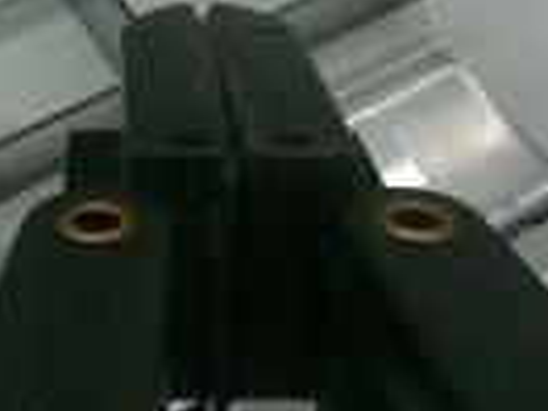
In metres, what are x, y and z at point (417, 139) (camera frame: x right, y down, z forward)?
(0.027, -0.013, 0.182)

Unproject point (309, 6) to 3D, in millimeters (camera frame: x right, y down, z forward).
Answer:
(6, -38, 171)

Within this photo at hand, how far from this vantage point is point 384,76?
18.9 cm

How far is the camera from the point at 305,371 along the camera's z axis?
0.299 ft

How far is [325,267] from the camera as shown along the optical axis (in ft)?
0.27

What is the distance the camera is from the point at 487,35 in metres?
0.18

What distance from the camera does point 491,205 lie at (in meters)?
0.18

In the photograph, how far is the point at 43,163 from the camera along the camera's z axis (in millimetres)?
160

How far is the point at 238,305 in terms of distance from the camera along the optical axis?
8.6cm

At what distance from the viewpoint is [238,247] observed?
0.08m

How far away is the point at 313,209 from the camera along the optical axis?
0.08 metres

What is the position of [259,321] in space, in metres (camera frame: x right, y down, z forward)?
(-0.002, 0.011, 0.087)
